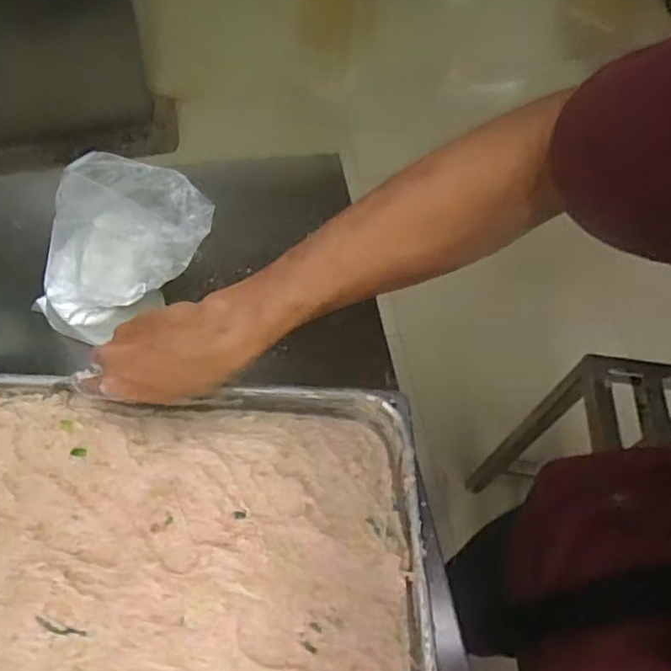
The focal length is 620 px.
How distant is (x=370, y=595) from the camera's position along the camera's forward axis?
53.6 centimetres

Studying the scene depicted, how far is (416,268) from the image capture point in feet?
1.460

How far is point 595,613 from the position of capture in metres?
0.480

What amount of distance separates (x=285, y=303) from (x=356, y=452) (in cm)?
24.2

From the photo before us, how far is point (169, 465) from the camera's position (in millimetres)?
562

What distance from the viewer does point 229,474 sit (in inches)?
22.16

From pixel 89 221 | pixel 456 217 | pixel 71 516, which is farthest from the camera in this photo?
pixel 89 221

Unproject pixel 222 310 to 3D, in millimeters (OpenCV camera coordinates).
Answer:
(-86, -19, 462)

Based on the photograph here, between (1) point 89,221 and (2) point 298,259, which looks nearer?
(2) point 298,259

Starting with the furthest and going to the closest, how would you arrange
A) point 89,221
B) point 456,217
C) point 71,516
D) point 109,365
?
point 89,221, point 71,516, point 109,365, point 456,217

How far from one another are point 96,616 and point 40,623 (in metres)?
0.045

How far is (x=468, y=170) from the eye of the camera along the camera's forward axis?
41.4 centimetres

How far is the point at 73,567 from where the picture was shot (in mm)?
507

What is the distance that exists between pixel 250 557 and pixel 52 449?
22.1cm

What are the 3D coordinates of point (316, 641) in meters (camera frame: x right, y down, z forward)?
(-0.017, 0.250, 0.513)

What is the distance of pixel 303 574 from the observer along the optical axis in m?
0.529

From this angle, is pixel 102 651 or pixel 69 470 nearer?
pixel 102 651

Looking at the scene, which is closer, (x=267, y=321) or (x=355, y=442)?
(x=267, y=321)

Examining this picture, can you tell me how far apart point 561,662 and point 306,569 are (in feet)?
0.664

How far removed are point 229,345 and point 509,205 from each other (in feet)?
0.701

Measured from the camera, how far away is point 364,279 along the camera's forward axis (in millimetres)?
442

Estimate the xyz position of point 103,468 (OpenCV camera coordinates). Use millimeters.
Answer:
(-218, 125, 561)

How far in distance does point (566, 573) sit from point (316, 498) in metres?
0.207
